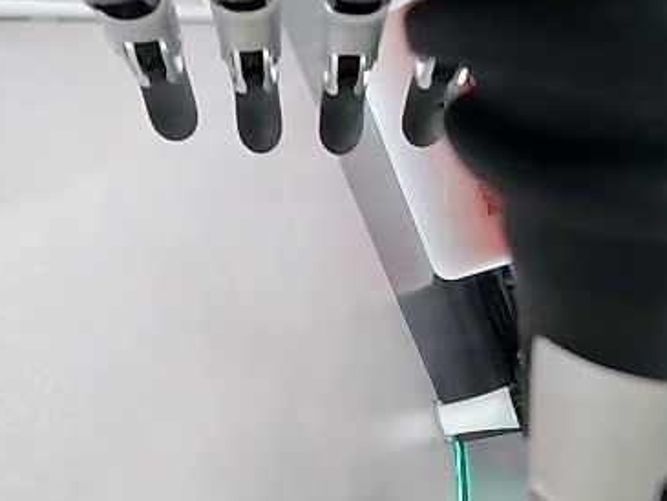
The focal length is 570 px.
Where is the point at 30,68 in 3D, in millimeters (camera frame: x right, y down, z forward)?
(-380, -225, 740)

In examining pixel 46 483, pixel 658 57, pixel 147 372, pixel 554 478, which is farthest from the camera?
pixel 147 372

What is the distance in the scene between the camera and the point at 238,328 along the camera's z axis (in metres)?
0.959

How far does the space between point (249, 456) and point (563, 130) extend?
2.826 ft

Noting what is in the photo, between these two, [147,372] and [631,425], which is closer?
[631,425]

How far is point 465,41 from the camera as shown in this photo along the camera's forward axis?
6.6 cm

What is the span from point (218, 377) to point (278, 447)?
18.1cm

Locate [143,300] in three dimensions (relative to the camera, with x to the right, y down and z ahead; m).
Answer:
(-0.257, 0.069, 0.765)

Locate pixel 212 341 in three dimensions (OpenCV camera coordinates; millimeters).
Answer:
(-188, 142, 875)

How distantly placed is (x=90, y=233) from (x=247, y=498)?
0.431 meters

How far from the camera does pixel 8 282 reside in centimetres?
58.2

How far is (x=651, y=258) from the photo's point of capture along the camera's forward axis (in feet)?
0.204

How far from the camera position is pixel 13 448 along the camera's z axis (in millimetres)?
513

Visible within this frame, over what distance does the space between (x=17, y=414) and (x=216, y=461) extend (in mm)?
311

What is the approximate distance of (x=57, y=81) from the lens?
30.80 inches

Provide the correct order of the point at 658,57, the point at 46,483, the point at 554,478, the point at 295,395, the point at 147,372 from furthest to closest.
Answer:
the point at 295,395
the point at 147,372
the point at 46,483
the point at 554,478
the point at 658,57

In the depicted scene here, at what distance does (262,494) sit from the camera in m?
0.836

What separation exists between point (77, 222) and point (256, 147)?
59.0 centimetres

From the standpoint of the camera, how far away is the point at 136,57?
5.82 inches

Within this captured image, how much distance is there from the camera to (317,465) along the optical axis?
1030 millimetres

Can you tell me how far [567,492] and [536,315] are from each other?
27 millimetres

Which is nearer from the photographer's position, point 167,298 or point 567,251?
point 567,251

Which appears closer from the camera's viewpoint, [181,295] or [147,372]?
[147,372]
